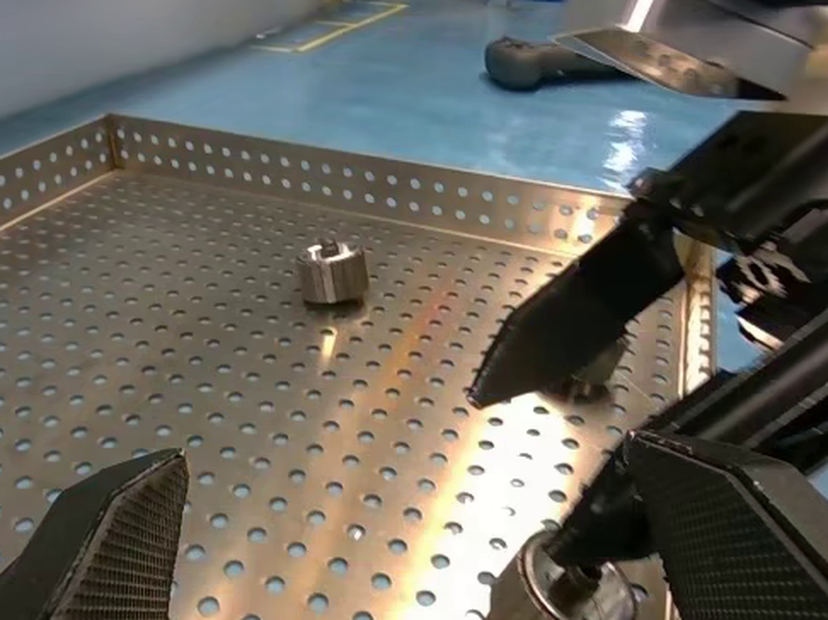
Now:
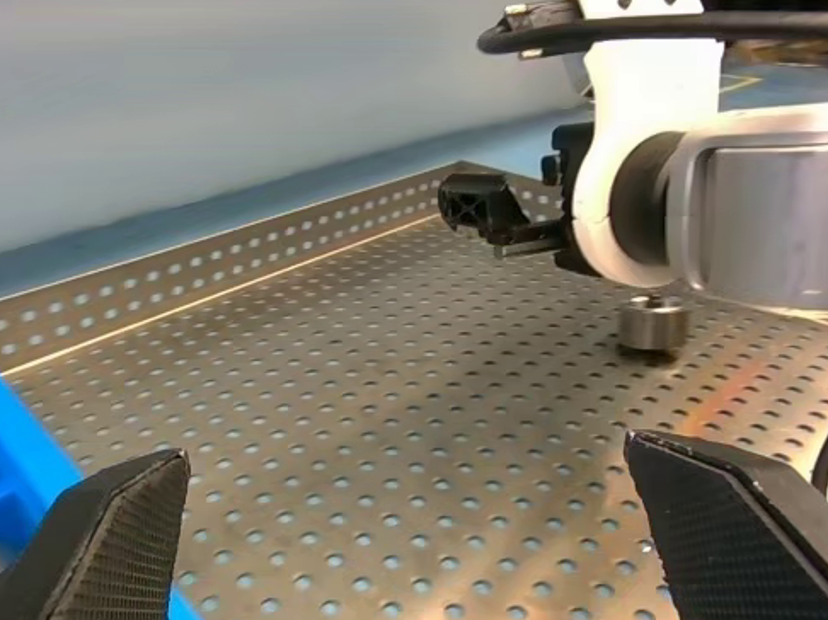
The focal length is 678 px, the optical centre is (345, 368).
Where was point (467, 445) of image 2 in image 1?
hidden
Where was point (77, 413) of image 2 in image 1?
out of view
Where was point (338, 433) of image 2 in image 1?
out of view
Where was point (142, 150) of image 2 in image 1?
out of view
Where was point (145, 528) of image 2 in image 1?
on the gripper
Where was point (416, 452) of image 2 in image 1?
hidden
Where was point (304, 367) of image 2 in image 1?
out of view
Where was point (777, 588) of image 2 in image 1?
on the gripper
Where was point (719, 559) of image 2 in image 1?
on the gripper
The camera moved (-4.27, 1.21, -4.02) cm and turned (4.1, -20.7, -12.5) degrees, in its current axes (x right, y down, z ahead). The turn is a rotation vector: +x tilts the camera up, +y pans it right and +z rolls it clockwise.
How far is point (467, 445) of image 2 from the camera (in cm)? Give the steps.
In image 1: hidden, so can't triangulate
Depth ≈ 30.3 cm
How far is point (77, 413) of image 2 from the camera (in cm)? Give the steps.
In image 1: out of view, so can't triangulate
Depth ≈ 32.9 cm
